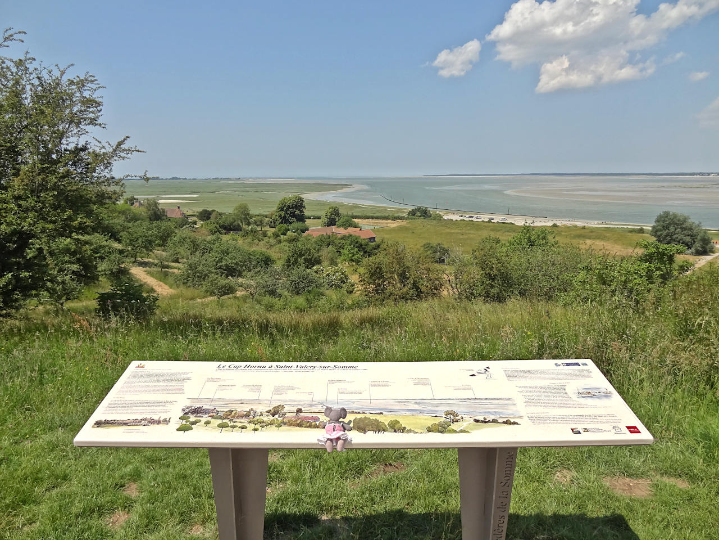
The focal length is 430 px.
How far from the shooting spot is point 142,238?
5584 centimetres

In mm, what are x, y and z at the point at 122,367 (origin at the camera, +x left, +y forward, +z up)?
(2232, 4023, -911)

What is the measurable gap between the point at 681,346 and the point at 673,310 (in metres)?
0.88

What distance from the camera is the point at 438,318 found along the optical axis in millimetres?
5309

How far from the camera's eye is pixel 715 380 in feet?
11.1

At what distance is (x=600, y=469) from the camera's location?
277cm

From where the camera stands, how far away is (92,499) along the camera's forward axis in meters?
2.49

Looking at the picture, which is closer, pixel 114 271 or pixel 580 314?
pixel 580 314

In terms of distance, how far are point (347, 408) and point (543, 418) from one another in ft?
2.67

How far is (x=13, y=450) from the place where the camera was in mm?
2877

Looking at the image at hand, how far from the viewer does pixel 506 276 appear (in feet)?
98.6

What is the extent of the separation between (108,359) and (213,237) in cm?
6985

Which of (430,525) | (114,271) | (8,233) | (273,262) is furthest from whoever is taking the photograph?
(273,262)

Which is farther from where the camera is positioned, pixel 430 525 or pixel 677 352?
pixel 677 352

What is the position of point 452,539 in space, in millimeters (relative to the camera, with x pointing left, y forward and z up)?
(-495, 2279, -1432)

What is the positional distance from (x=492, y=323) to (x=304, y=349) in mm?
2159

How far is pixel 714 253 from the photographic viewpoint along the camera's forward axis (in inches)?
2023

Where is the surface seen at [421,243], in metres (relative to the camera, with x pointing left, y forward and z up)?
(-11.49, 79.19, 4.84)

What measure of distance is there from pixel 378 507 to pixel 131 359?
2978 mm

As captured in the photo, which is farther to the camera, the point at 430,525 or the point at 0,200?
the point at 0,200

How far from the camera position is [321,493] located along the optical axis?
2.60 meters

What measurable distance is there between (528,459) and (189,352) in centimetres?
320

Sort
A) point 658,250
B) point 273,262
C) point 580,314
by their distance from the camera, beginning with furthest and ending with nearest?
point 273,262, point 658,250, point 580,314
